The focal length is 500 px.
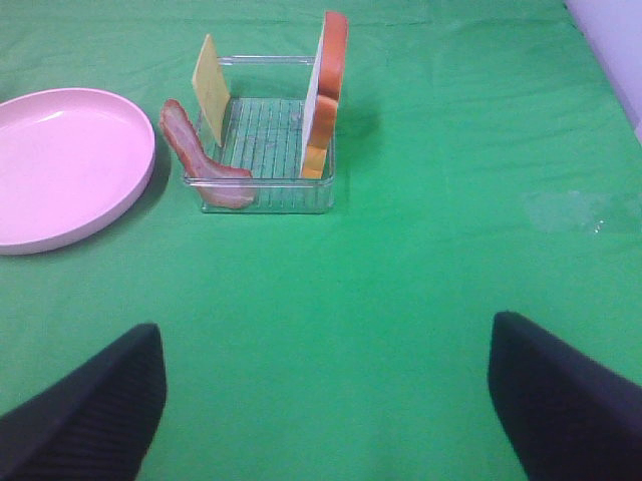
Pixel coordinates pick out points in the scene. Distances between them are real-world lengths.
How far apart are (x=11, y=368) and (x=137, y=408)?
332 millimetres

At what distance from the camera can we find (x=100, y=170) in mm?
483

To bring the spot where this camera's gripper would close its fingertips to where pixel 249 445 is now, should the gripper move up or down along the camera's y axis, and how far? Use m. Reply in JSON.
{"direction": "down", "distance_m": 0.116}

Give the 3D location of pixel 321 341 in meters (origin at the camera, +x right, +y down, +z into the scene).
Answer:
(0.000, 0.090, 0.380)

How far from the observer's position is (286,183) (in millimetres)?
439

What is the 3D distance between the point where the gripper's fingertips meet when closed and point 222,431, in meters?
0.253

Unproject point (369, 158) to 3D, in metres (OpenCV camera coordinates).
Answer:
(0.050, -0.065, 0.510)

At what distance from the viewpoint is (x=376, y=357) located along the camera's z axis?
0.372 metres

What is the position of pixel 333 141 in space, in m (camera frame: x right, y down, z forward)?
(0.012, -0.078, 0.482)

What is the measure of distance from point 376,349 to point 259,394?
9.2 centimetres

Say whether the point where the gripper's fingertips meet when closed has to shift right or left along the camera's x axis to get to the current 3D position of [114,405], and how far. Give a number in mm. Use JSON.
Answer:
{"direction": "left", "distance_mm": 38}

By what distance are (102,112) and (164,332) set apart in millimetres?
274

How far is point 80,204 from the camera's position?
453 millimetres

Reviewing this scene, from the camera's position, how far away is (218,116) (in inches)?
20.65

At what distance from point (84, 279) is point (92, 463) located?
1.205 feet

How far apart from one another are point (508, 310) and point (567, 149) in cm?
21.4

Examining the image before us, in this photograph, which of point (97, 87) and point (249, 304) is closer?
point (249, 304)

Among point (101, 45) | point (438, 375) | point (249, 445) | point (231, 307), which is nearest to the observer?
point (249, 445)

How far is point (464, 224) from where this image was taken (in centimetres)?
45.3

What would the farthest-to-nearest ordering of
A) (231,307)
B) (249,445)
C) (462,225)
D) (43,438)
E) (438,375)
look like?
(462,225) → (231,307) → (438,375) → (249,445) → (43,438)

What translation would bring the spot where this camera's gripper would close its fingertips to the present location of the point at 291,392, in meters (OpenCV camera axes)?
(-0.021, 0.089, 0.235)

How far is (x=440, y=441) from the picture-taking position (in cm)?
33.4

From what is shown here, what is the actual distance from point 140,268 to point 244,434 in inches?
6.59

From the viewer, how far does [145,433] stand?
10.7 cm

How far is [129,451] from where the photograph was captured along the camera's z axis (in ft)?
0.327

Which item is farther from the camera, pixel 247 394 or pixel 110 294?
pixel 110 294
